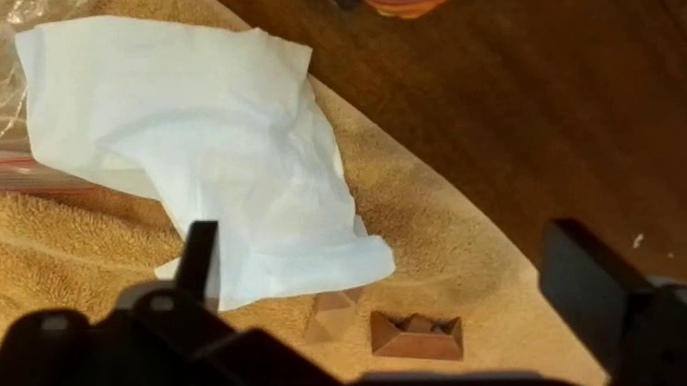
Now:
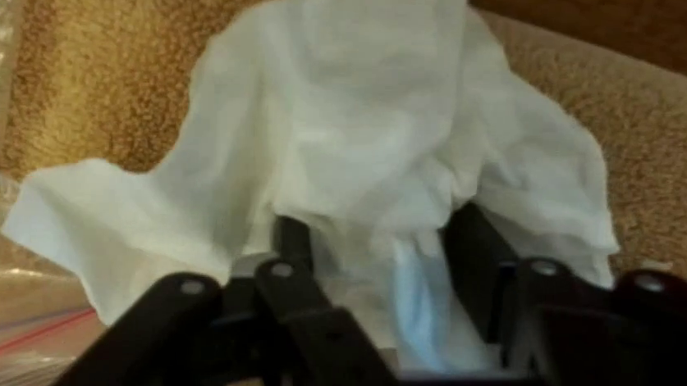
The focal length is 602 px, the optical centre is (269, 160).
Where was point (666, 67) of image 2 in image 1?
[385, 130]
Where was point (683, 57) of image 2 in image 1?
[393, 128]
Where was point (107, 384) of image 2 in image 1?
on the gripper
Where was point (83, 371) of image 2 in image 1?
on the gripper
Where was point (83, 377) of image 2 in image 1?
on the gripper
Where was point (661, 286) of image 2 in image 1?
on the gripper
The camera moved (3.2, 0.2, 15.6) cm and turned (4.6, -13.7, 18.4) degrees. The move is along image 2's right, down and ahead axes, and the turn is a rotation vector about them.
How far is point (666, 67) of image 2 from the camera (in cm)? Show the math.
Match in image 1: (385, 130)
Lens distortion: small
Without the rotation = (385, 130) rotated by (-4.6, 13.7, -18.4) degrees = (532, 115)
Shift in x = 532 − 666 = -134 px
Pixels from centre = 532 − 269 = 263 px
Depth = (focal length × move right − pixels from centre × move ahead) ÷ shift = (602 × 3.2 − 263 × 15.6) ÷ (-134) = (1926.4 − 4102.8) ÷ (-134) = -2176.4 ÷ (-134) = 16.2 cm
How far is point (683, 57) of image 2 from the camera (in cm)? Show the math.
Match in image 1: (393, 128)
Lens distortion: small
Without the rotation = (393, 128) rotated by (-4.6, 13.7, -18.4) degrees = (540, 111)
Shift in x = 540 − 683 = -143 px
Pixels from centre = 540 − 269 = 271 px
Depth = (focal length × move right − pixels from centre × move ahead) ÷ shift = (602 × 3.2 − 271 × 15.6) ÷ (-143) = (1926.4 − 4227.6) ÷ (-143) = -2301.2 ÷ (-143) = 16.1 cm
